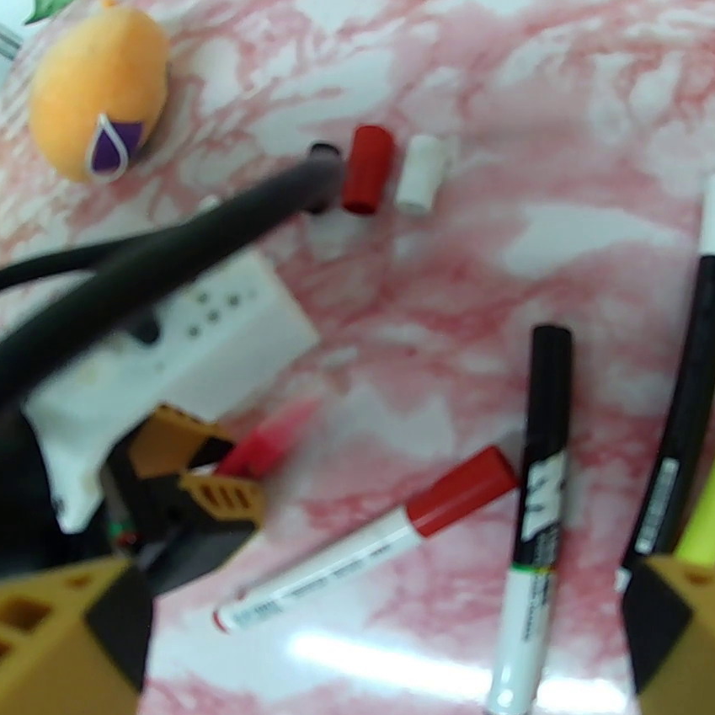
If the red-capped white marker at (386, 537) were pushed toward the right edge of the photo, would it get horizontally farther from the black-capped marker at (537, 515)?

no

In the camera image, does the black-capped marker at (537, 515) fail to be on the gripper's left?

yes

